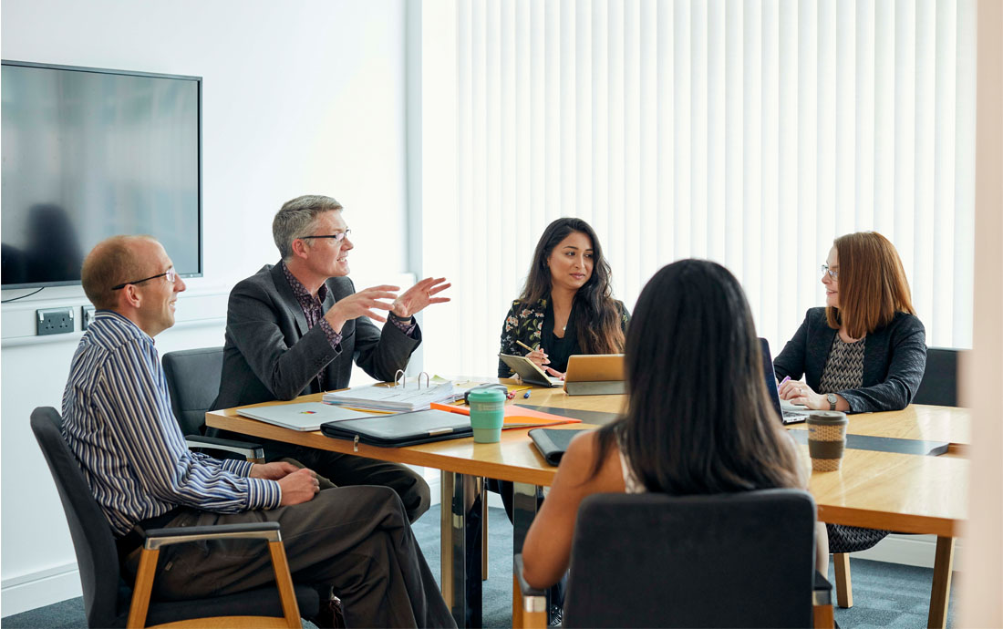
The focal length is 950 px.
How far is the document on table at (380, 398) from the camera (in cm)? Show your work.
Opposite edges: (323, 402), (455, 394)
Actual size ≈ 35.7 cm
Apparent size = sqrt((455 - 323)^2 + (402 - 394)^2) = 132 px
Depth = focal length * actual size / apparent size = 950 * 35.7 / 132 = 256.9 cm
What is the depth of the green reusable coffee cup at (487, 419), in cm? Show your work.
Opposite edges: (487, 387), (487, 443)
Actual size ≈ 12.5 cm
Apparent size = 443 - 387 = 56 px
Depth = focal length * actual size / apparent size = 950 * 12.5 / 56 = 212.1 cm
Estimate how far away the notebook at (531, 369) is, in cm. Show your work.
Opposite edges: (500, 354), (553, 387)
Actual size ≈ 19.4 cm
Apparent size = sqrt((553 - 500)^2 + (387 - 354)^2) = 62 px
Depth = focal length * actual size / apparent size = 950 * 19.4 / 62 = 297.3 cm
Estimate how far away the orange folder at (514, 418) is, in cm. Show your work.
Opposite edges: (430, 405), (581, 421)
Actual size ≈ 37.3 cm
Apparent size = sqrt((581 - 430)^2 + (421 - 405)^2) = 152 px
Depth = focal length * actual size / apparent size = 950 * 37.3 / 152 = 233.1 cm
